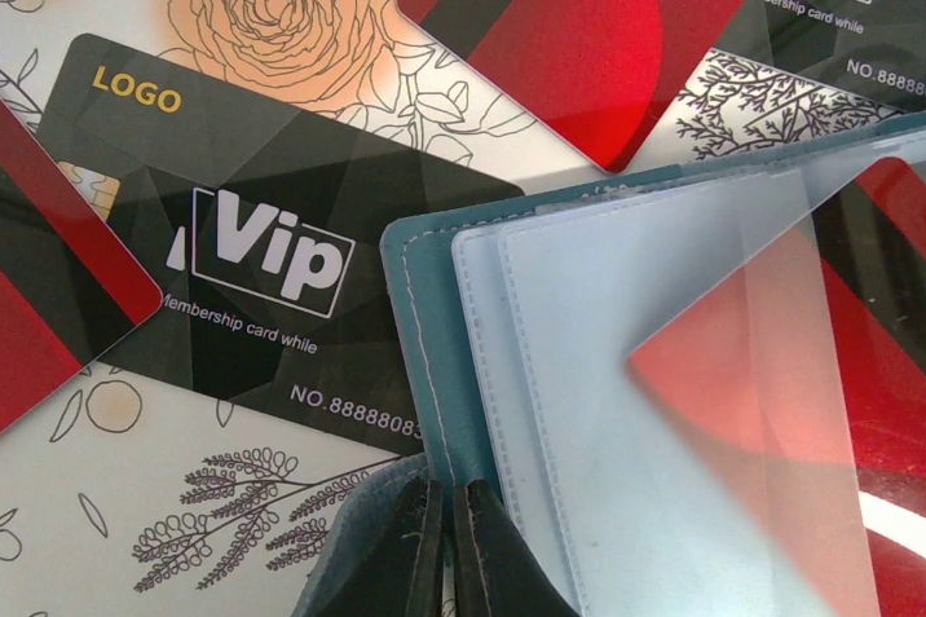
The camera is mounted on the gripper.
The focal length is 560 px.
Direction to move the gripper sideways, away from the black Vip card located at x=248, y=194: right.
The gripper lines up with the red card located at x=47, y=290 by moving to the left.
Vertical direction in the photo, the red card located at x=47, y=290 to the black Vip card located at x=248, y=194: up.
